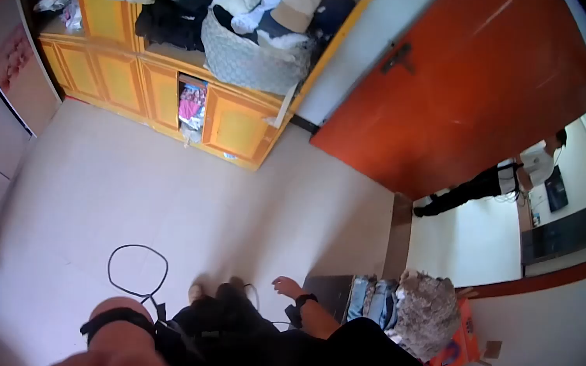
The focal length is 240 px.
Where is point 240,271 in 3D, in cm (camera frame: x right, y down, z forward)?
(-32.0, 54.5, 137.7)

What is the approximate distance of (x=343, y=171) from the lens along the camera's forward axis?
73.87 inches

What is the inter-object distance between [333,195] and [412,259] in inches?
36.10

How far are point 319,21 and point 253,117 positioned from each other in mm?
524

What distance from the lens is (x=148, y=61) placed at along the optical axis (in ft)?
2.810

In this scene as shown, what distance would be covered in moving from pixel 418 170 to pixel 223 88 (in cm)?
153.9

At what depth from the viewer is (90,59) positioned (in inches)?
33.83

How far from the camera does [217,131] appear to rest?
1.217 metres

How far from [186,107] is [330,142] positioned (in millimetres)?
1042

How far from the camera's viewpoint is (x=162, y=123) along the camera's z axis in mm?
1281

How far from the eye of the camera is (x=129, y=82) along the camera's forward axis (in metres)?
1.017

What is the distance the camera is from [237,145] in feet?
4.233

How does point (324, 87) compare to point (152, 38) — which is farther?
point (324, 87)

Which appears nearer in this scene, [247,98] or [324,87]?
[247,98]

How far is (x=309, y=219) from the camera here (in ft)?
5.625

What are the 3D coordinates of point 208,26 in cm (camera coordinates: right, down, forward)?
(-29.1, -59.0, 71.1)

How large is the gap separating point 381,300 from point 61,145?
210.5 centimetres

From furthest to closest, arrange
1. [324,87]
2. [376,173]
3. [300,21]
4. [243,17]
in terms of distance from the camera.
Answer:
[376,173] → [324,87] → [243,17] → [300,21]

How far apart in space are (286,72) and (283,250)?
44.90 inches

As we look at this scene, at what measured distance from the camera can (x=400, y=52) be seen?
0.984 metres

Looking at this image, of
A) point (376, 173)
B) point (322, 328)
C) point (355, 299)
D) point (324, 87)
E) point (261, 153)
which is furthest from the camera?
point (376, 173)

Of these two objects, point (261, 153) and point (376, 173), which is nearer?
point (261, 153)

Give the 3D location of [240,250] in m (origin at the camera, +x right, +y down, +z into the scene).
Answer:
(-0.339, 0.435, 1.483)
